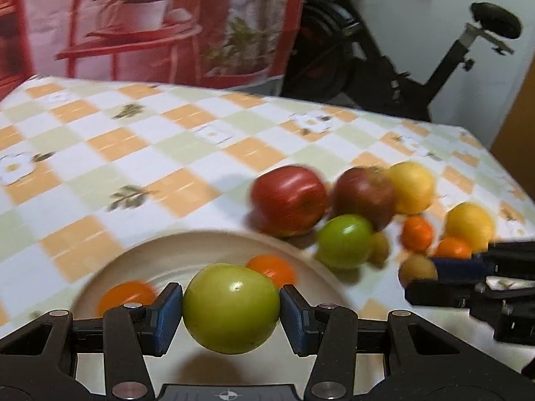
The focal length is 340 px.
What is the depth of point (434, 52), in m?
1.16
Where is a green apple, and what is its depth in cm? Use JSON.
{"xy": [231, 309], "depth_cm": 13.9}
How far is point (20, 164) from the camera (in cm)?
31.9
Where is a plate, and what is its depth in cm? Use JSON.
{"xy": [163, 254], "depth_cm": 24.3}
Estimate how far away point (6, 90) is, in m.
0.60
